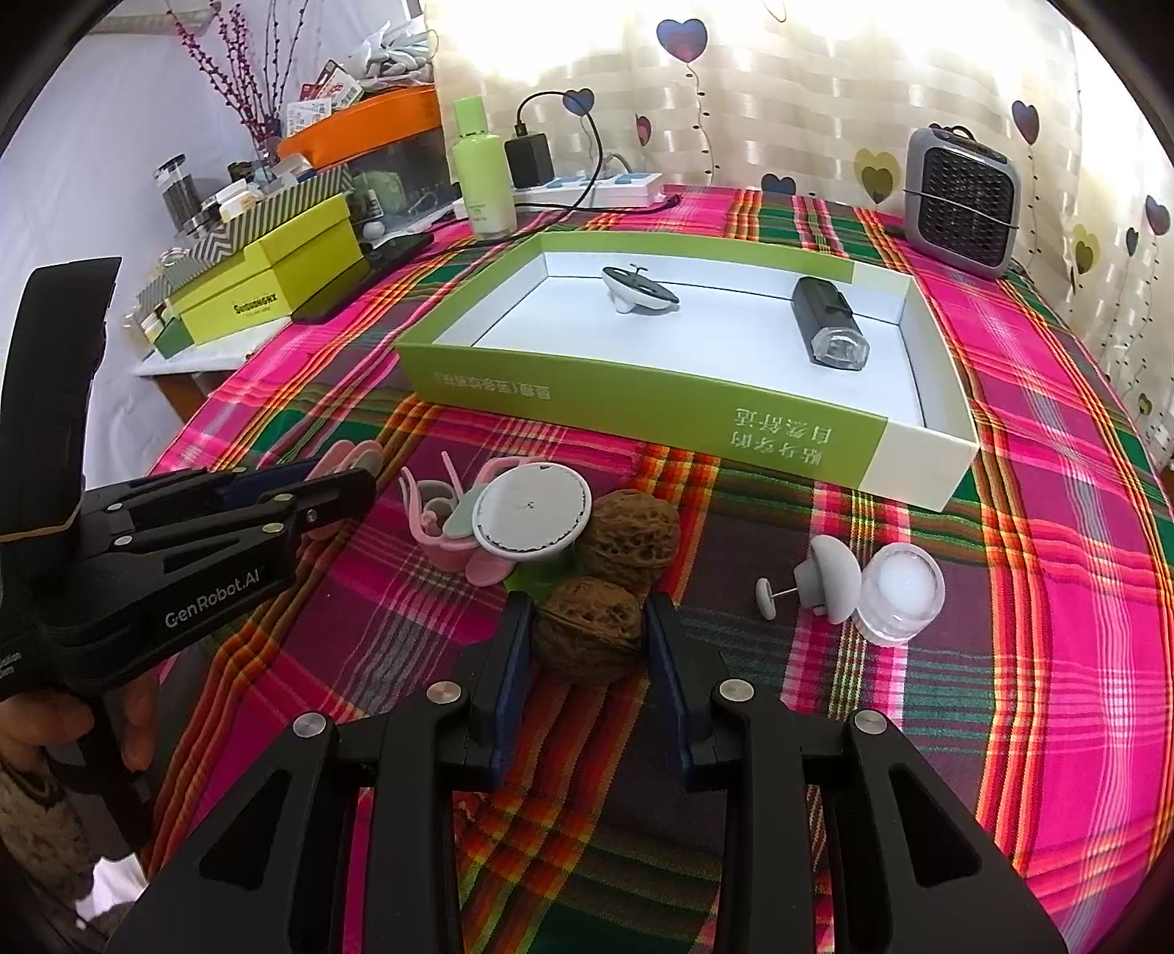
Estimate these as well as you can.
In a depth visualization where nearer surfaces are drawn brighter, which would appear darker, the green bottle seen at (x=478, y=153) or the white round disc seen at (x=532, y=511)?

the green bottle

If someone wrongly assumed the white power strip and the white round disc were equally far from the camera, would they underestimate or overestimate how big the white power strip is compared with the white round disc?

underestimate

